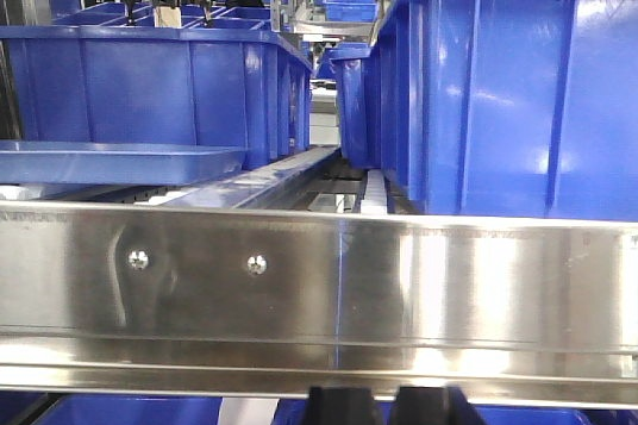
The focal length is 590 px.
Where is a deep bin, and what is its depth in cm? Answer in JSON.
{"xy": [199, 86], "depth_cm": 71.1}
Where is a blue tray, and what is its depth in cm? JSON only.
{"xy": [27, 161], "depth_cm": 46.6}
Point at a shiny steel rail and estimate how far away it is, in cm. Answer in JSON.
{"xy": [125, 298], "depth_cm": 29.0}
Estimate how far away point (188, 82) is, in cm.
70.8
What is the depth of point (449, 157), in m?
0.365
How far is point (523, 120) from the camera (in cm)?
35.8
